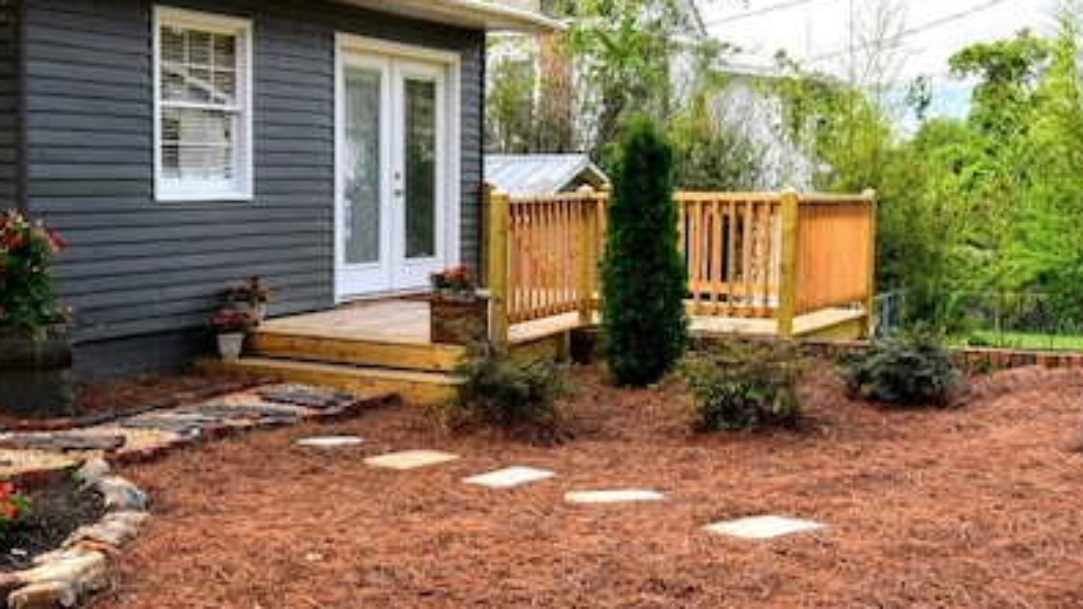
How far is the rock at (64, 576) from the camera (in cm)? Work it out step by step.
Endpoints: (18, 574), (108, 572)
True size ≈ 27.1 cm
Apparent size = √((108 − 18)² + (574 − 572)²) = 90 px
Focal length ≈ 1340 px
Depth = focal length × true size ÷ apparent size = 1340 × 27.1 ÷ 90 = 403.5 cm
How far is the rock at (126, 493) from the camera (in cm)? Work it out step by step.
Endpoints: (101, 496), (148, 496)
True size ≈ 18.2 cm
Apparent size = 148 − 101 = 47 px
Depth = focal length × true size ÷ apparent size = 1340 × 18.2 ÷ 47 = 518.9 cm
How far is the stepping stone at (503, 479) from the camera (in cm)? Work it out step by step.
Endpoints: (463, 482), (554, 473)
True size ≈ 40.2 cm
Apparent size = √((554 − 463)² + (482 − 473)²) = 91 px
Depth = focal length × true size ÷ apparent size = 1340 × 40.2 ÷ 91 = 592.0 cm
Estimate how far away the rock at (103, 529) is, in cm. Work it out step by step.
Endpoints: (60, 547), (146, 514)
True size ≈ 31.7 cm
Apparent size = √((146 − 60)² + (547 − 514)²) = 92 px
Depth = focal length × true size ÷ apparent size = 1340 × 31.7 ÷ 92 = 461.7 cm
